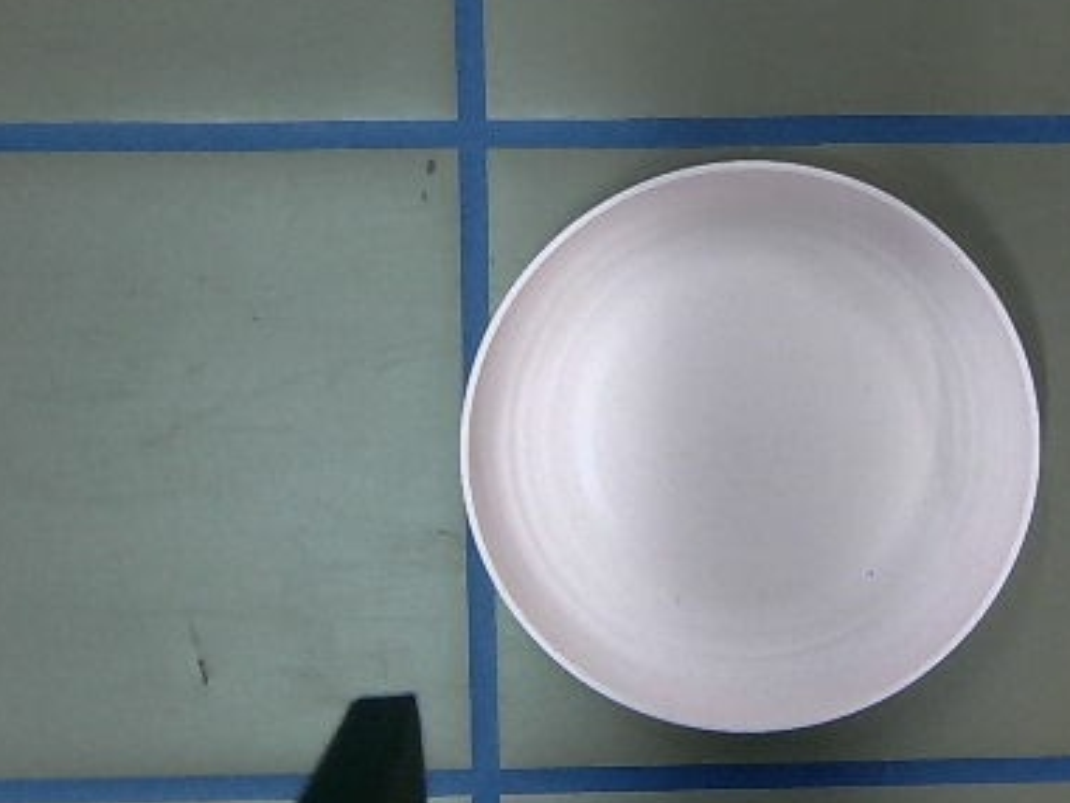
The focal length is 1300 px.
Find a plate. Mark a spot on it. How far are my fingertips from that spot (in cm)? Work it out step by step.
Where the fingertips would meet: at (810, 720), depth ≈ 16.0 cm
Plate: at (751, 450), depth ≈ 47.3 cm
Forward = object depth - fingertip depth = 47.3 - 16.0 = 31.3 cm
Right of the fingertips ≈ 0.2 cm
Down from the fingertips ≈ 1.6 cm
Total distance = sqrt(forward^2 + right^2 + down^2) = sqrt(31.3^2 + 0.2^2 + 1.6^2) = 31.3 cm
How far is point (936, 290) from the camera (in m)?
0.456
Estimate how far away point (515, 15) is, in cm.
46.0
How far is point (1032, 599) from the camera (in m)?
0.485
